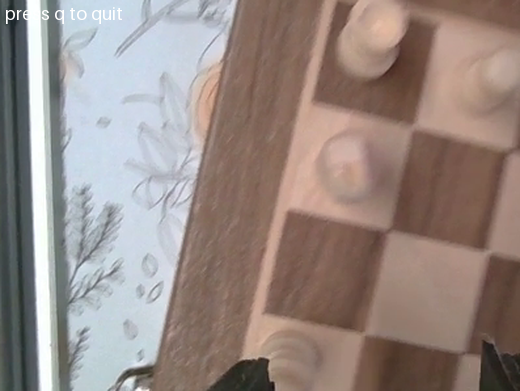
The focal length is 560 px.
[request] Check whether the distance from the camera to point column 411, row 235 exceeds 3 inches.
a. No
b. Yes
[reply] b
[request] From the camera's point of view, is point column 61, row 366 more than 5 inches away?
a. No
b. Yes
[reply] b
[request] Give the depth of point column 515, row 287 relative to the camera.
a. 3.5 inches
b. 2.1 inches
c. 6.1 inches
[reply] c
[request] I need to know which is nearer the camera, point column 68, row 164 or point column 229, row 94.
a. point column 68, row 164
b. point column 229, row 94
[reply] b
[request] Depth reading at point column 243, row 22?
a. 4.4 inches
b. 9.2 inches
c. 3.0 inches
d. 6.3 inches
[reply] d
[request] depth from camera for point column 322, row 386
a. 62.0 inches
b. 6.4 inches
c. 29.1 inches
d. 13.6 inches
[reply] b
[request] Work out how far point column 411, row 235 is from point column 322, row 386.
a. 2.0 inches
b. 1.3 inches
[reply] a
